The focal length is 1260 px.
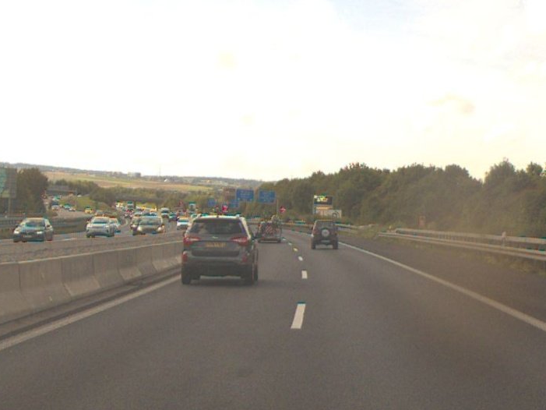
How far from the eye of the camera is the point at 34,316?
21.1 m

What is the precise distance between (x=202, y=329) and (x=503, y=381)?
689 cm

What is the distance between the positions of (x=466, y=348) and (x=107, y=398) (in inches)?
236

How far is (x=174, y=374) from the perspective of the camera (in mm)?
12937

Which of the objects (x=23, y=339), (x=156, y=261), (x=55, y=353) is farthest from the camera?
(x=156, y=261)

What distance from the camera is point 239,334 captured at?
58.1ft

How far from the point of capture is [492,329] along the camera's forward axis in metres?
18.4

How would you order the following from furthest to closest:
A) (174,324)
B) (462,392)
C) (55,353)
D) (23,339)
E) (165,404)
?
(174,324), (23,339), (55,353), (462,392), (165,404)

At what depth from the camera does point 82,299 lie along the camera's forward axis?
999 inches

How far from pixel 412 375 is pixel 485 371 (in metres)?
0.97

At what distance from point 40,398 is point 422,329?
853 centimetres

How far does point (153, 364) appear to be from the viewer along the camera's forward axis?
1386 cm

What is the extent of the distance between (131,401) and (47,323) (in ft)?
28.8

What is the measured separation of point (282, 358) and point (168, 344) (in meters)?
2.13

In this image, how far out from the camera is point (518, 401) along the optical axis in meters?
11.2

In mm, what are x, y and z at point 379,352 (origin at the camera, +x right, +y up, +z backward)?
(1302, -1709, -15243)

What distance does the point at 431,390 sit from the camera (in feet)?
38.4

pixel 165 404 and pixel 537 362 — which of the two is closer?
pixel 165 404

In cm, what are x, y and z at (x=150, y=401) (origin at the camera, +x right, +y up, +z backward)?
(-108, -165, -1113)

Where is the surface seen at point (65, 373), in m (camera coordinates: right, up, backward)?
(-2.10, -1.63, -12.84)

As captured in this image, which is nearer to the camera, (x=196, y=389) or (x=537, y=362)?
(x=196, y=389)

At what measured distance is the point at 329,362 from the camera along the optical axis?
14.2 m

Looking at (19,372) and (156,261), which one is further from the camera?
(156,261)
